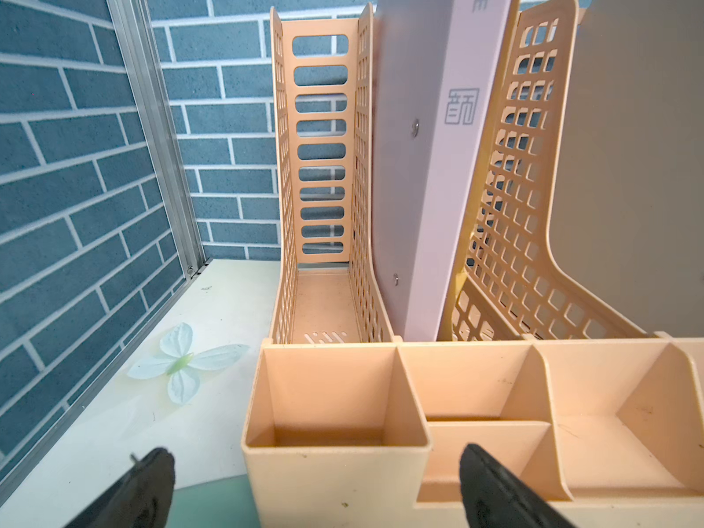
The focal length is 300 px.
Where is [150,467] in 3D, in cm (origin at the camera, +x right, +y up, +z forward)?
(-5.5, -5.1, 7.2)

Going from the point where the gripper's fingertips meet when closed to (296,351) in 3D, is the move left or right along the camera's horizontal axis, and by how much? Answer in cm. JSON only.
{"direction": "left", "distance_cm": 2.2}

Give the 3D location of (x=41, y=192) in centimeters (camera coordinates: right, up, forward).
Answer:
(-29.9, 6.5, 25.3)

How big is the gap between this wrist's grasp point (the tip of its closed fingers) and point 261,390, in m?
0.074

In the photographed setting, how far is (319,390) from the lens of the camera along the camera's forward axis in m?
0.185

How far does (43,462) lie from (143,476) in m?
0.246

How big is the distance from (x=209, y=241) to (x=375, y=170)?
0.367 meters

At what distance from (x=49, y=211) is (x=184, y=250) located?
0.206 metres

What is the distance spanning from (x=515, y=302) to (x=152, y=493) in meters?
0.337

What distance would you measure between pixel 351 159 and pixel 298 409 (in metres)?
0.280

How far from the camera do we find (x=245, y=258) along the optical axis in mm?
503

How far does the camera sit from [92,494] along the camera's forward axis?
182 mm

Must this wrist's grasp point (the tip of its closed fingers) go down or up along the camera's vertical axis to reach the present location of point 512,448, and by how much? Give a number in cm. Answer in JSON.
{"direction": "down", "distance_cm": 4.3}

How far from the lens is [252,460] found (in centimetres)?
11.7

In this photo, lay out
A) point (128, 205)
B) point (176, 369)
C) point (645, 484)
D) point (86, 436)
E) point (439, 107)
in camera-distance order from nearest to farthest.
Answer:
point (439, 107)
point (645, 484)
point (86, 436)
point (176, 369)
point (128, 205)

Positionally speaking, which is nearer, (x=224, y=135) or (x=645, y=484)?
(x=645, y=484)

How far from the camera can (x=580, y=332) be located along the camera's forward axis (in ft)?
0.830

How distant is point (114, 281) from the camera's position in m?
0.341

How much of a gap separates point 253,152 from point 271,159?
2.8 cm

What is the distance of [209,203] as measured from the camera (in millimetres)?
464

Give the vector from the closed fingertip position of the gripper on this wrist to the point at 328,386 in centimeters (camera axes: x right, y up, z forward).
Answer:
(-0.5, -1.9, 9.0)

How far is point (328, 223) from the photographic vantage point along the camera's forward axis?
419mm

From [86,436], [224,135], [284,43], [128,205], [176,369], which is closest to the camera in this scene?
[86,436]

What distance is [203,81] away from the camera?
0.391 m

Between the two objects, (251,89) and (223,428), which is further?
(251,89)

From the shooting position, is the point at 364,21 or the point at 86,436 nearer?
the point at 86,436

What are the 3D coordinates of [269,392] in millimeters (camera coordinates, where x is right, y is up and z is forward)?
(-52, -75, 176)
